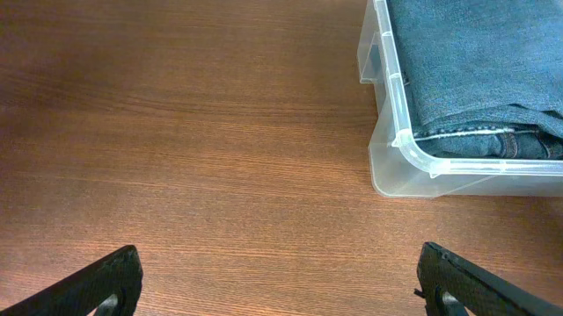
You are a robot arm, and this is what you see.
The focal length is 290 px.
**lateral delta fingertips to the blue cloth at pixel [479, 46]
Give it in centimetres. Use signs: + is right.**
19.1

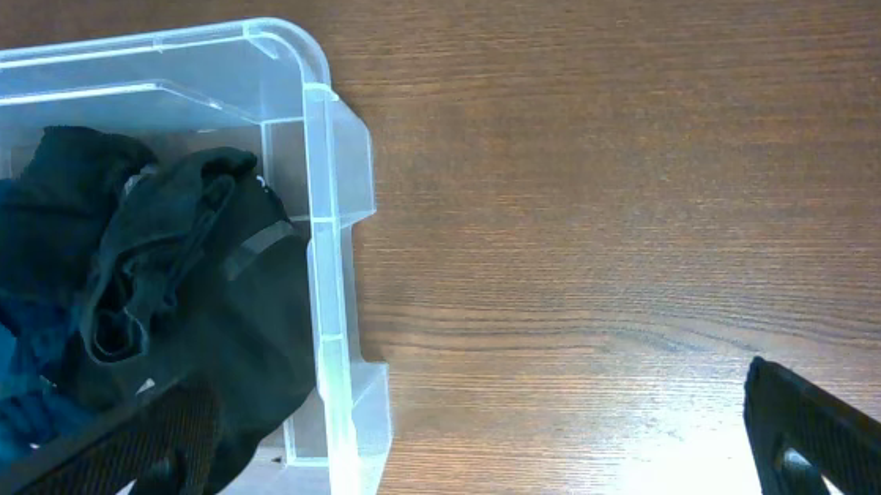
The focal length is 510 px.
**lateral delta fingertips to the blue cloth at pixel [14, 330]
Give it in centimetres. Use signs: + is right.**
-25.9

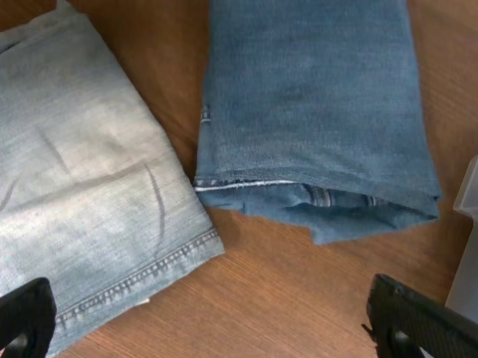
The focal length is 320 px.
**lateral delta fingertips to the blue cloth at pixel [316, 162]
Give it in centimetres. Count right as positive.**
7.6

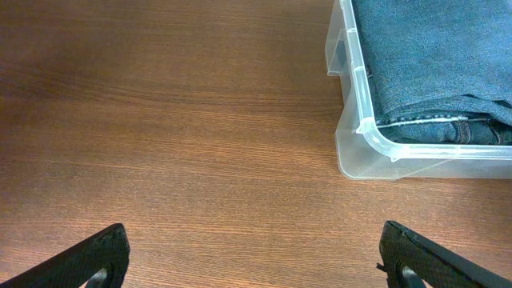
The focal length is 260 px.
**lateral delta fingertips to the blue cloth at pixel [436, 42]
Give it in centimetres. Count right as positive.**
19.1

